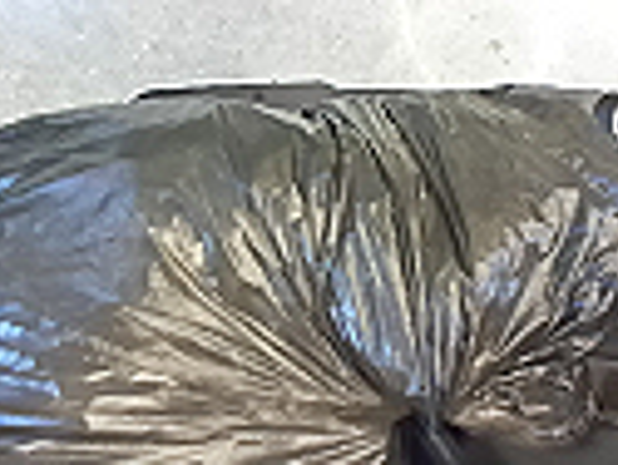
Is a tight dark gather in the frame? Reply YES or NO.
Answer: YES
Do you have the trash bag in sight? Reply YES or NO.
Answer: YES
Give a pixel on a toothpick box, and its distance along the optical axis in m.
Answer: can't see any toothpick box
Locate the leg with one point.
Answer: no leg in this image
